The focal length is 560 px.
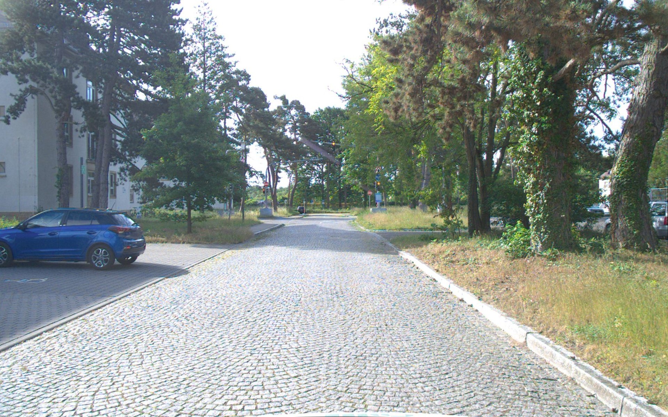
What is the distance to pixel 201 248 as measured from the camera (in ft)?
71.6

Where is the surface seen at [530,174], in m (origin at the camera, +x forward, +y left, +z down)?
(11.89, -4.04, -0.62)

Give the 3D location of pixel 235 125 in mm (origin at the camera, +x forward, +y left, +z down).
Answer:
(68860, 12754, -9260)

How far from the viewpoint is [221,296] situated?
9.74 m

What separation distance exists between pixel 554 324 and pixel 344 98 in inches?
742

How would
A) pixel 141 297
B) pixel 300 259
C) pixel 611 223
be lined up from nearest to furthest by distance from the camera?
pixel 141 297 < pixel 611 223 < pixel 300 259

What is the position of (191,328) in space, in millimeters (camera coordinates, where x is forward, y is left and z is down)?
(7171, 1894, 1499)

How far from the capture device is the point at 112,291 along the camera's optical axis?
11.1 metres

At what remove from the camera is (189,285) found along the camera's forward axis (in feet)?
37.8

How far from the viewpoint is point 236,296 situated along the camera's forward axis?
31.5 feet

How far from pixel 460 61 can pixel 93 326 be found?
626cm

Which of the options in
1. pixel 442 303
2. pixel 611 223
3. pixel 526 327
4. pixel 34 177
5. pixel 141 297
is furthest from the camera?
pixel 34 177

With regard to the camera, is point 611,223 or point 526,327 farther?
point 611,223

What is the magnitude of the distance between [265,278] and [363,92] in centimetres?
1073

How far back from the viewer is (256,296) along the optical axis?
9574mm

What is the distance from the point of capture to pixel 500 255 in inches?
495

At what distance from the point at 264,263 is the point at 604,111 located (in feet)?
47.5

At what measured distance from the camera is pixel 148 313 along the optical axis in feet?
27.8

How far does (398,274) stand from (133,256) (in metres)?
6.89

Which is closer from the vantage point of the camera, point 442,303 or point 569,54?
point 569,54

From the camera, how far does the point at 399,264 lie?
1475 centimetres

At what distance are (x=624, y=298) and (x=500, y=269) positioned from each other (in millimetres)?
3912

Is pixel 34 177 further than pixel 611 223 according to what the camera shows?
Yes
